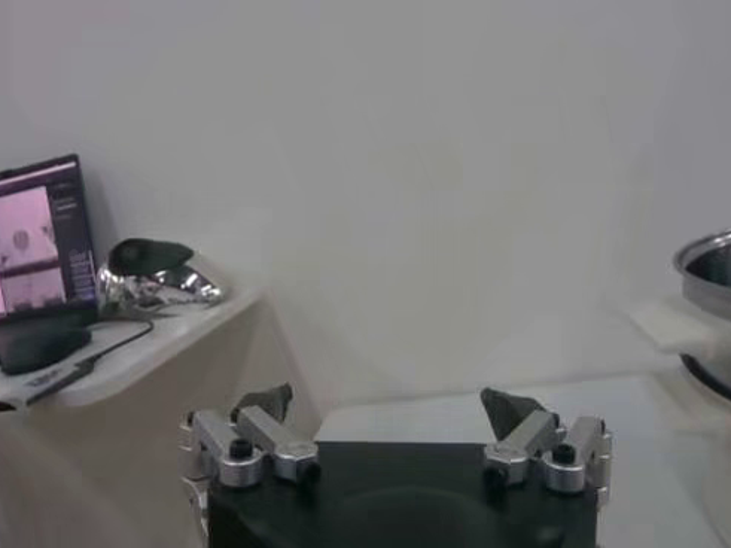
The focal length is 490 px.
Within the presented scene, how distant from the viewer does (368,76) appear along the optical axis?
675 millimetres

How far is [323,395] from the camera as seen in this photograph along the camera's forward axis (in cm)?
75.5

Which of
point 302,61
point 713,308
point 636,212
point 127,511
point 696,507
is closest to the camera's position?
point 713,308

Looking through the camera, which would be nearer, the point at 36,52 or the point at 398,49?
the point at 398,49

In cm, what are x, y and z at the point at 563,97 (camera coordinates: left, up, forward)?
(-25.0, 22.3, 62.0)

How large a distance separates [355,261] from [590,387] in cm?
35.7

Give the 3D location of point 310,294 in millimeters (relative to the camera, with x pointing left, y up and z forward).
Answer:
(83, -30, 738)

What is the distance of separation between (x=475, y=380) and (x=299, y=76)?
494mm

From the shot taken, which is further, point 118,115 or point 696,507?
point 118,115

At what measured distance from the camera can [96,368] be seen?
48.8cm

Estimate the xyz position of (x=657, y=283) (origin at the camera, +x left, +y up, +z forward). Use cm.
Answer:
(-37.2, -1.2, 62.0)

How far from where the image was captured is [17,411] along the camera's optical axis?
40.6cm

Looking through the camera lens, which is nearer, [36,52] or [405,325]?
[405,325]

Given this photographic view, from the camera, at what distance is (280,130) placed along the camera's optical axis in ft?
2.348

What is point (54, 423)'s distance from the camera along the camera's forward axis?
2.938 ft

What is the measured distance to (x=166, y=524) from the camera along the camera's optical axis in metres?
0.864

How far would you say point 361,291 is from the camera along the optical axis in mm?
718

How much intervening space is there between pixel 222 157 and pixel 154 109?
13.8 cm

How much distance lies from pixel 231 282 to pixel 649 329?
596 mm

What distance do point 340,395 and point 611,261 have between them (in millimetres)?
425

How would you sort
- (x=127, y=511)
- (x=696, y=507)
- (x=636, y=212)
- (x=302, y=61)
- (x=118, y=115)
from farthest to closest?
(x=127, y=511)
(x=118, y=115)
(x=302, y=61)
(x=636, y=212)
(x=696, y=507)

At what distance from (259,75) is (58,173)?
377mm

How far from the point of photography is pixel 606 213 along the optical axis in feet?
2.049
